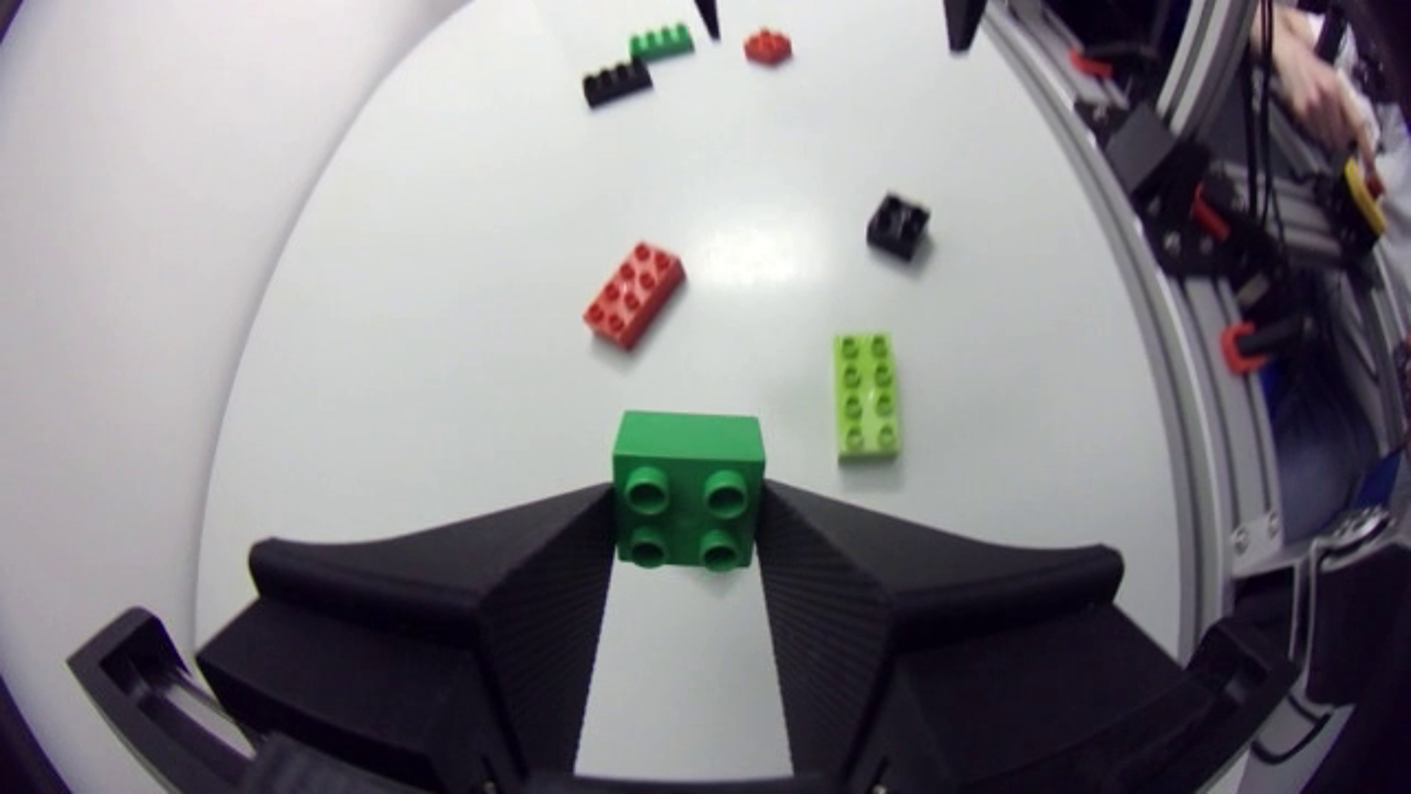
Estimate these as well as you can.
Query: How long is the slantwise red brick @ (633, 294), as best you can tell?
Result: approximately 66mm
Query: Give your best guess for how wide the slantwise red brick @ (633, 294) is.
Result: approximately 39mm
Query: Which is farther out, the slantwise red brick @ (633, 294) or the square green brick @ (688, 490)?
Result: the slantwise red brick
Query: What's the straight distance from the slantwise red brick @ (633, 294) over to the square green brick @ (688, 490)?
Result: approximately 204mm
